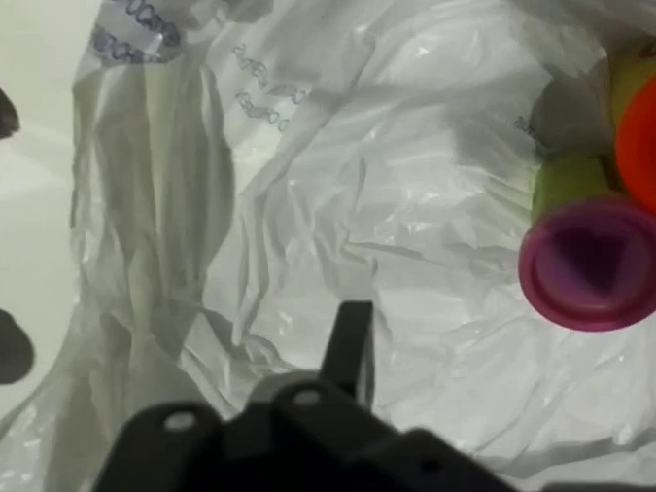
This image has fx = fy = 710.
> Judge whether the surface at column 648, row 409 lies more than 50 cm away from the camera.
no
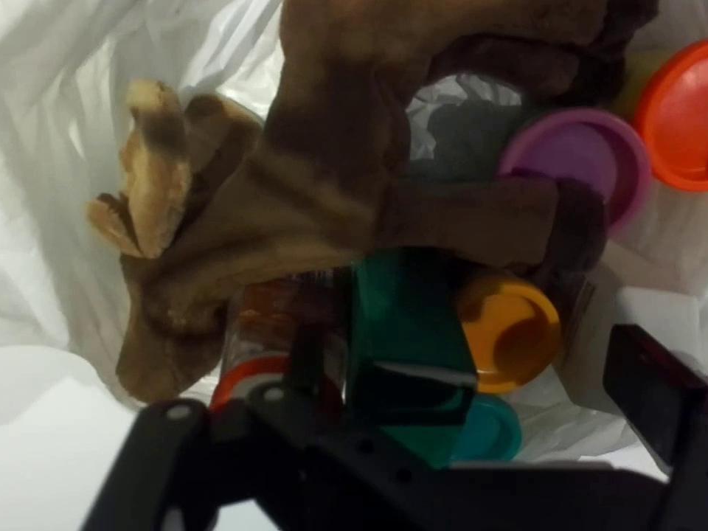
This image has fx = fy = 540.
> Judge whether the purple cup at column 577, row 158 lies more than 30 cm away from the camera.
no
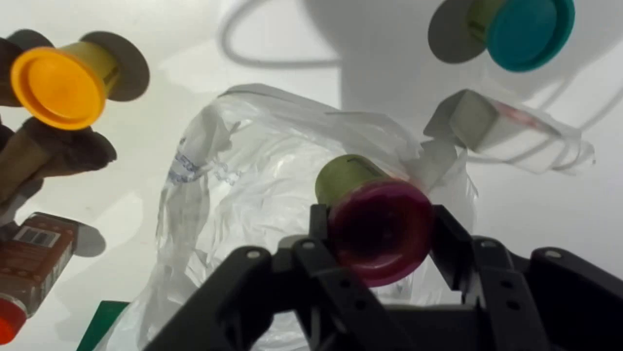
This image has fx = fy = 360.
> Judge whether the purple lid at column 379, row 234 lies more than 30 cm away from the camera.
no
